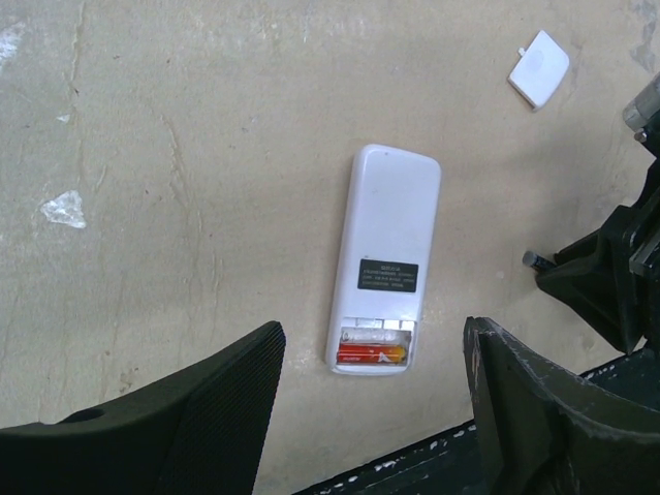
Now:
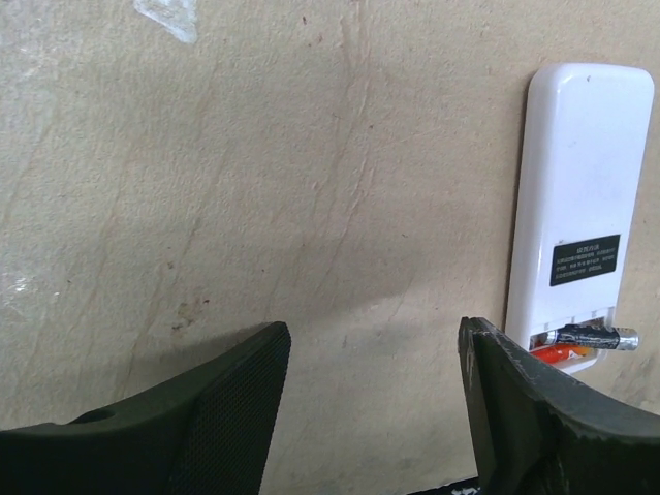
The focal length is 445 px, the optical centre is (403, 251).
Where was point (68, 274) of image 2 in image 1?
[47, 374]
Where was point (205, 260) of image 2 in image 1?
[128, 344]
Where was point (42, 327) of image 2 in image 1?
[40, 409]
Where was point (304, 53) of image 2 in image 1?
[152, 209]
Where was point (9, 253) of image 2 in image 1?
[11, 370]
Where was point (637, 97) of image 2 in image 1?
[386, 159]
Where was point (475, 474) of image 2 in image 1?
[391, 450]
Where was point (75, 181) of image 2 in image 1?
[39, 320]
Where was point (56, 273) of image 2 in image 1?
[40, 375]
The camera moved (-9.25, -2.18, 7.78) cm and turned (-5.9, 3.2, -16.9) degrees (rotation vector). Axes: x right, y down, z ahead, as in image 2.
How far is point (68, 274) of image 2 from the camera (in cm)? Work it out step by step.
Same point in image 1: (47, 374)
Lens distortion: small
Corrected for the turn = (47, 374) rotated by (5.9, -3.2, 16.9) degrees = (-6, 216)
Parallax in x = -6 - 68 = -74 px
Pixels from centre = -6 - 403 = -409 px
Depth = (focal length * move right - pixels from centre * move ahead) / parallax = (445 * (-9.25) - (-409) * 7.78) / (-74) = (-4116.25 - (-3182.02)) / (-74) = -934.23 / (-74) = 12.6 cm
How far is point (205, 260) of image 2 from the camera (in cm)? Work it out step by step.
Same point in image 1: (128, 344)
Lens distortion: small
Corrected for the turn = (128, 344) rotated by (5.9, -3.2, 16.9) degrees = (86, 211)
Parallax in x = 86 - 205 = -119 px
Pixels from centre = 86 - 403 = -317 px
Depth = (focal length * move right - pixels from centre * move ahead) / parallax = (445 * (-9.25) - (-317) * 7.78) / (-119) = (-4116.25 - (-2466.26)) / (-119) = -1649.99 / (-119) = 13.9 cm
